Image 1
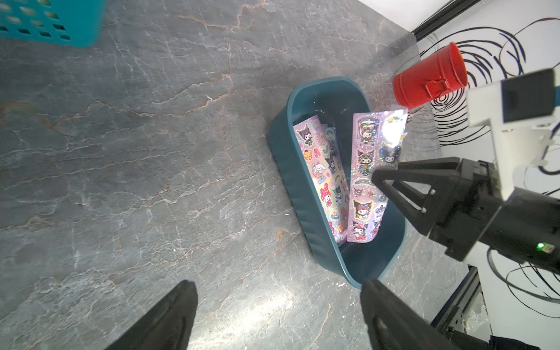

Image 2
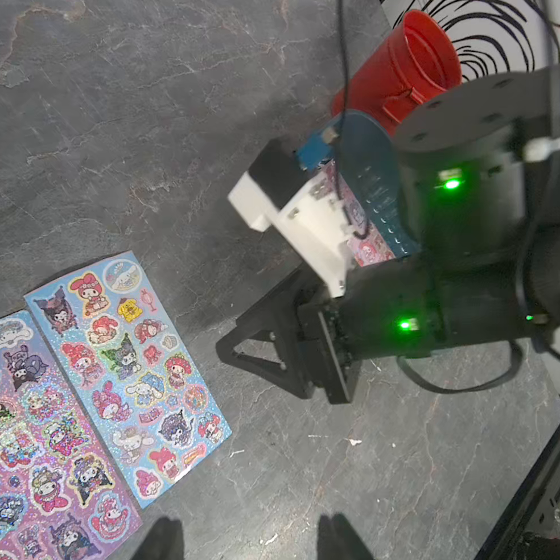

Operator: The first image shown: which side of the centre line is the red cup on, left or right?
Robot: Right.
